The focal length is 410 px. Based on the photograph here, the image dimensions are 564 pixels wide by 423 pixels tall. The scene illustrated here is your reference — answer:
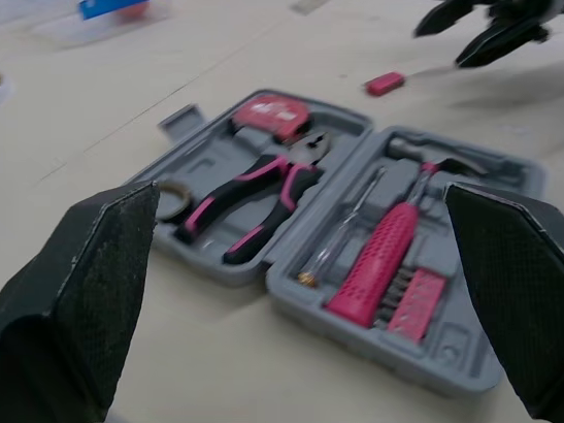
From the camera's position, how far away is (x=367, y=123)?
1.103ft

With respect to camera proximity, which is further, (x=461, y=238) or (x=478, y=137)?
(x=478, y=137)

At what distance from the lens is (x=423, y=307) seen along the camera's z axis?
0.204 metres

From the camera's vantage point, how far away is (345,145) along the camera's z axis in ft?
1.034

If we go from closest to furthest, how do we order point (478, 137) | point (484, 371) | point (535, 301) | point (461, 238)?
point (535, 301)
point (461, 238)
point (484, 371)
point (478, 137)

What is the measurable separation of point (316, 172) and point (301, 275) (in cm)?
9.0

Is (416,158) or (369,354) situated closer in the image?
(369,354)

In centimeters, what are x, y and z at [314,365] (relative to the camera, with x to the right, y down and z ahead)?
(1.6, 7.7, 19.9)

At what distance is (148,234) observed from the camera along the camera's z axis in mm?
93

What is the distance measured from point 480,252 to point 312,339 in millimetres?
143

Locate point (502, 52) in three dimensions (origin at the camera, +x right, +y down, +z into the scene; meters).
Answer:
(0.204, -0.147, 0.372)

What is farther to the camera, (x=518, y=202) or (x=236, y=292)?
(x=236, y=292)

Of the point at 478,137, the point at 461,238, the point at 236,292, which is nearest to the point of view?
the point at 461,238

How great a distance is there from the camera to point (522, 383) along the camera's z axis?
0.069m

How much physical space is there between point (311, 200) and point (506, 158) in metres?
0.150

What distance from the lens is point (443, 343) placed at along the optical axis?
20.1cm

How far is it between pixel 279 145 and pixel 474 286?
0.816ft

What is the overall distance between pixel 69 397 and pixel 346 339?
152 millimetres

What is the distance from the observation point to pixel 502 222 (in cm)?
7.5

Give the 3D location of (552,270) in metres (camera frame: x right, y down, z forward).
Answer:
(0.042, 0.009, 0.062)

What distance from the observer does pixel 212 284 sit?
242mm

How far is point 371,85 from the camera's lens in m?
0.416

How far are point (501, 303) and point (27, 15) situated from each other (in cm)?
73.2
